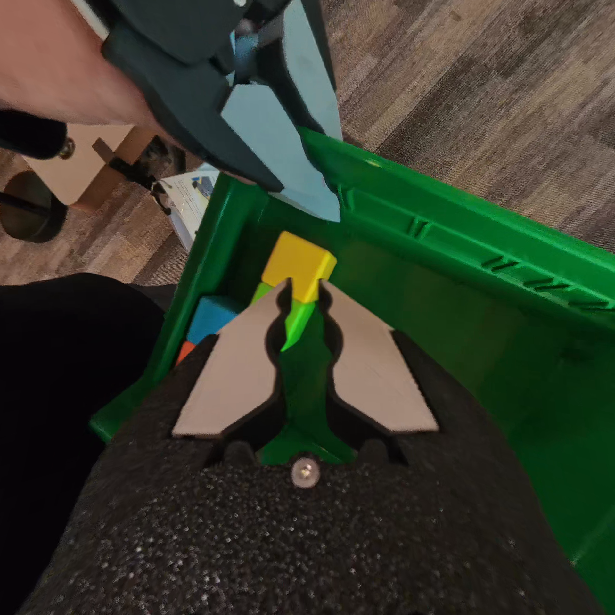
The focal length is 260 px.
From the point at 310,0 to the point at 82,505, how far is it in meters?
0.18

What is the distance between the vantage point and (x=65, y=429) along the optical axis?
18.9cm

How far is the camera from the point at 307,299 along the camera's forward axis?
187 mm

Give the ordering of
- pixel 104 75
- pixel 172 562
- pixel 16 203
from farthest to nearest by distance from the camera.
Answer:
1. pixel 16 203
2. pixel 104 75
3. pixel 172 562

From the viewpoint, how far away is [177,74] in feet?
0.27

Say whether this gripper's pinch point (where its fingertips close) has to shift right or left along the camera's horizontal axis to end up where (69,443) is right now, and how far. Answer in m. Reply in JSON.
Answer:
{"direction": "left", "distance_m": 0.174}

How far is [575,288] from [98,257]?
1.77 m

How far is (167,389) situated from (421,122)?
1328mm

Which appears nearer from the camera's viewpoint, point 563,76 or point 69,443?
point 69,443

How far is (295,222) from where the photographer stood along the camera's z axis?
22.1 centimetres

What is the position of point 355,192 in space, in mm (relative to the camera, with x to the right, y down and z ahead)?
(27, -64, 144)

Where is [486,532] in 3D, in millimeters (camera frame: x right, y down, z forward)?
(30, 38, 44)

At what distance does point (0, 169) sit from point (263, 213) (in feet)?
7.64

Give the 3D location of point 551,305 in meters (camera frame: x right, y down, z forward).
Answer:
(0.145, -0.001, 0.153)

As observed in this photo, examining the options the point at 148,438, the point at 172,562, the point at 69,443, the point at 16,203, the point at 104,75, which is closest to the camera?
the point at 172,562

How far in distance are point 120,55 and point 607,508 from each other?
26.3 centimetres

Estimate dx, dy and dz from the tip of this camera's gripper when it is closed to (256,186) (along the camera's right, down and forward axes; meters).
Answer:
(-0.040, -0.081, 0.050)

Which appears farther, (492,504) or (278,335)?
(278,335)

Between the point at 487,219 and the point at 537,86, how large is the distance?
4.546ft

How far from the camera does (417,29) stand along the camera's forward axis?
3.435 feet

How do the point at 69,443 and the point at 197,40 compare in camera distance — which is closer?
the point at 197,40

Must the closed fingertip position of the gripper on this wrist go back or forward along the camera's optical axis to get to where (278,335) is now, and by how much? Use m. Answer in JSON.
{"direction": "back", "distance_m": 0.051}

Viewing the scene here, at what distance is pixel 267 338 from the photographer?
93mm

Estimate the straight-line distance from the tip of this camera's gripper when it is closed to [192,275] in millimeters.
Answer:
102

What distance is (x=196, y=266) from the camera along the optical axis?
19.9 cm

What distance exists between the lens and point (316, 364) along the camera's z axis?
226 millimetres

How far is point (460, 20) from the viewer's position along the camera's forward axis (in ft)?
3.33
